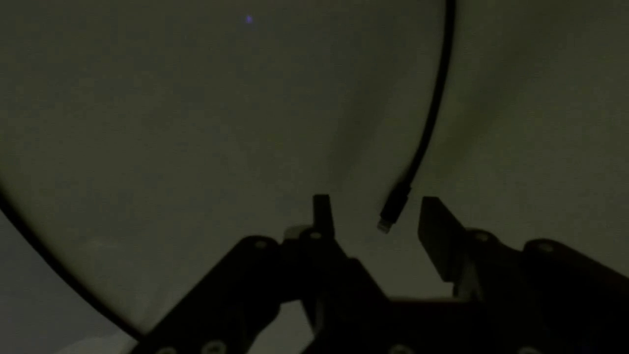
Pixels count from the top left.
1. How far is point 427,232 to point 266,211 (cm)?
8.0 cm
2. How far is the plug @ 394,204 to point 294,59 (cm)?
8.7 cm
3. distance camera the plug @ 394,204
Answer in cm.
18.6 cm
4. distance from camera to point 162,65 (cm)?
15.9 cm
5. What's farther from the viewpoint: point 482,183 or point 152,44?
point 482,183
